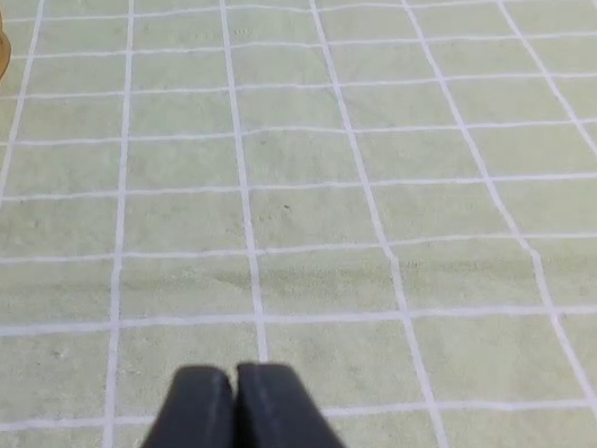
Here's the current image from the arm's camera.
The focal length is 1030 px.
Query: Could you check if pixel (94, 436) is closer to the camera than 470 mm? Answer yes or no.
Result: Yes
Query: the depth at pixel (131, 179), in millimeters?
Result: 413 mm
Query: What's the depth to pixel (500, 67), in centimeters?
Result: 49.9 cm
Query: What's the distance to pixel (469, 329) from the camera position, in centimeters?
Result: 34.9 cm
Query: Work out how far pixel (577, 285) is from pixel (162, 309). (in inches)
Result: 5.7 in
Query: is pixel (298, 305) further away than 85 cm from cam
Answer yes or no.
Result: No
